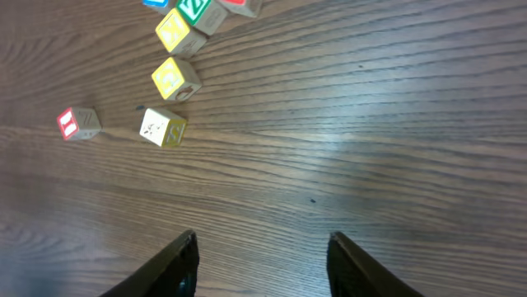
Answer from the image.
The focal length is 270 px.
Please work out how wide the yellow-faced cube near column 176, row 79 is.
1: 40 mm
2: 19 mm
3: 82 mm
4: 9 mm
1: 40 mm
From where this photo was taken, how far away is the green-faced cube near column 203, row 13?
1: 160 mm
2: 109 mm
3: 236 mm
3: 236 mm
